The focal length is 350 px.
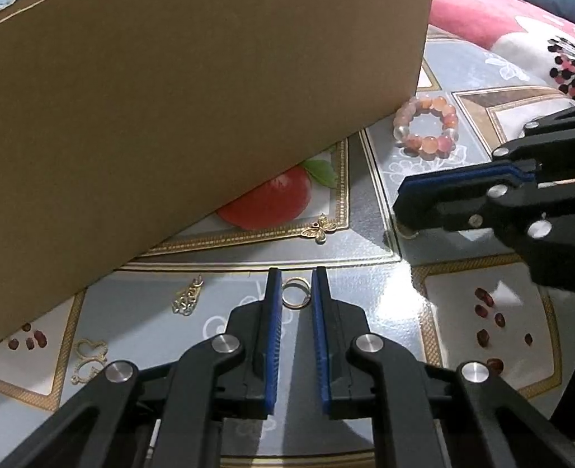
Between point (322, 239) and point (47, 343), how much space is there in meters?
0.131

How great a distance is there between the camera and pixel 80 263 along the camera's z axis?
12.3cm

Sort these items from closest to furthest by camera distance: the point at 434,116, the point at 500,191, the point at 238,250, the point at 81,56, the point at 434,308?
the point at 81,56 → the point at 500,191 → the point at 434,308 → the point at 238,250 → the point at 434,116

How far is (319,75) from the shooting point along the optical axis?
0.456 ft

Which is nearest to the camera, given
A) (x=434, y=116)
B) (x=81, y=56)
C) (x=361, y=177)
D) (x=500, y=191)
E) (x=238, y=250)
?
(x=81, y=56)

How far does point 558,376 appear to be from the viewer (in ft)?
0.325

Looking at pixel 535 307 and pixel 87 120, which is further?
pixel 535 307

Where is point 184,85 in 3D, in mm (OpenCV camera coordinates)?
(-35, -48, 103)

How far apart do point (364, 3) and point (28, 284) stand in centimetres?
18.6

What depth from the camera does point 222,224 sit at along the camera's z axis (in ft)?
0.508

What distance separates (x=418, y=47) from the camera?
172 mm

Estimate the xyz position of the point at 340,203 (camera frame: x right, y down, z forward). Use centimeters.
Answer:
(2.5, -1.4, 16.0)

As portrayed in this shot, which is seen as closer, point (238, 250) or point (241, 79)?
point (241, 79)

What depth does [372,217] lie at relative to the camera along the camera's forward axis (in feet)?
0.503

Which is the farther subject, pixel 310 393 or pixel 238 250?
pixel 238 250

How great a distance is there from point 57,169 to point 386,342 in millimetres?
109

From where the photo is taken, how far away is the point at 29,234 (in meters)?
0.098

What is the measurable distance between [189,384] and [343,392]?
0.112ft

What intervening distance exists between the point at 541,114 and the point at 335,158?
16.5cm

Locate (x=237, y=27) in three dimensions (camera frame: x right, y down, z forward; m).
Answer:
(-0.017, -0.068, 0.099)

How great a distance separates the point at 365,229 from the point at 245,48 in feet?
0.296

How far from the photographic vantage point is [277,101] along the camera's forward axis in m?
0.135

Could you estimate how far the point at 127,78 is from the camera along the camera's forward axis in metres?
0.088
